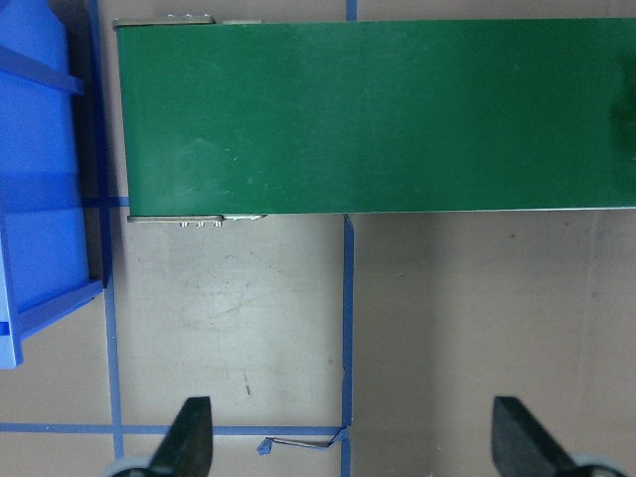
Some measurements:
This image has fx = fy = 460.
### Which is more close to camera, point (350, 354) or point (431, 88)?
Point (431, 88).

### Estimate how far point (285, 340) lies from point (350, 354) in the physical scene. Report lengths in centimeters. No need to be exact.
Approximately 7 cm.

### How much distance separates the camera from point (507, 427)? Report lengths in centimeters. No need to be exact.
Approximately 13 cm.

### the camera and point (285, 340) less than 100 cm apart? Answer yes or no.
Yes.

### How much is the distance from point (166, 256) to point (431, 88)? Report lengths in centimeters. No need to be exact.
Approximately 29 cm.

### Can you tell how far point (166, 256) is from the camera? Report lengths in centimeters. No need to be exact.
Approximately 46 cm.

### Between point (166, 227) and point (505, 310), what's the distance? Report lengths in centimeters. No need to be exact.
Approximately 35 cm.

